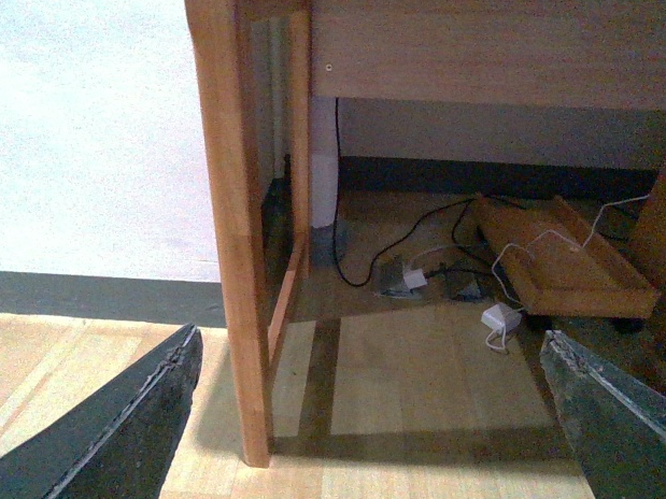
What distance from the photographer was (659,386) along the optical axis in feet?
2.61

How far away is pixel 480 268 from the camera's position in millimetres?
1107

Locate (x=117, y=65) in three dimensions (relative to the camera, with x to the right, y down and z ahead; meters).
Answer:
(-0.305, -0.261, 0.605)

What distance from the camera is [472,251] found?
1174mm

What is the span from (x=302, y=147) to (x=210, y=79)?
483 mm

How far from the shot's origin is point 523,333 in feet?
2.96

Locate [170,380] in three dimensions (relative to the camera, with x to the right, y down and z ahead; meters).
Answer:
(-0.032, 0.026, 0.083)

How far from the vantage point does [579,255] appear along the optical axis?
104.9 cm

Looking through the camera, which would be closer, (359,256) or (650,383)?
(650,383)

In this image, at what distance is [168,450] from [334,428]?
65.2 cm

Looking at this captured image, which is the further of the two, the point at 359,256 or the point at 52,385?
the point at 359,256

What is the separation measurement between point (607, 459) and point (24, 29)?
0.77 metres

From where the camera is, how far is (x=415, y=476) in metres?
0.62

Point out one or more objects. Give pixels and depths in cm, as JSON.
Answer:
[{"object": "square desk leg", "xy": [231, 204], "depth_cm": 38.8}]

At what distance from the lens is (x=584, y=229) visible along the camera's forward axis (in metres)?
1.09

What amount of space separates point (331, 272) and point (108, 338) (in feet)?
1.67

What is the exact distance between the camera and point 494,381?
2.577ft
